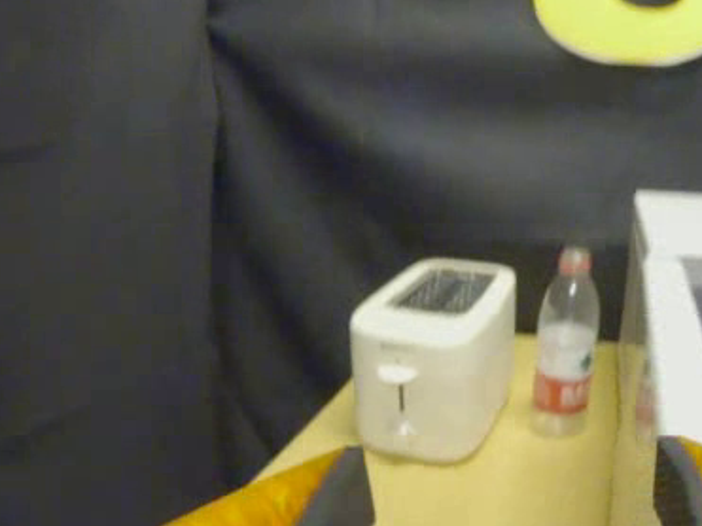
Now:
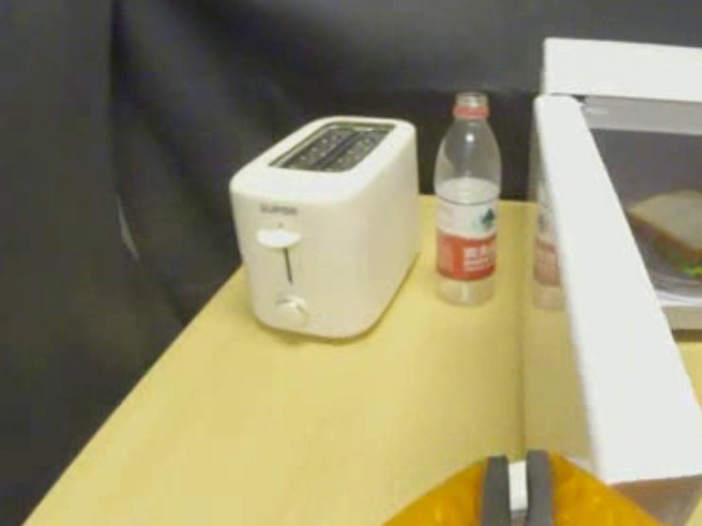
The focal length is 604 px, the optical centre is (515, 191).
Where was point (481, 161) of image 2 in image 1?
[582, 309]
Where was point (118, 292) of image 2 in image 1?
[201, 400]
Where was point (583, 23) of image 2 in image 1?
[670, 176]
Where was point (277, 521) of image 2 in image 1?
out of view
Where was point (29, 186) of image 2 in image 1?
[127, 292]
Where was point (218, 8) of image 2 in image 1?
[324, 142]
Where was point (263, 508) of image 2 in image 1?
out of view
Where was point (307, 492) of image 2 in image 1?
out of view
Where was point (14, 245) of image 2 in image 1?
[106, 345]
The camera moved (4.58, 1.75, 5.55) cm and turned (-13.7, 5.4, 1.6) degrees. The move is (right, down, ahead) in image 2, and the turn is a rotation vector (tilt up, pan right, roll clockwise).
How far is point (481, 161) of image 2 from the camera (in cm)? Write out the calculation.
Match in image 1: (582, 309)
Lens distortion: too large to triangulate
Depth by eye ≈ 59.0 cm
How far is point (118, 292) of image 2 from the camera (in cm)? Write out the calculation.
Match in image 1: (201, 400)
Lens distortion: too large to triangulate
Depth by eye ≈ 78.3 cm
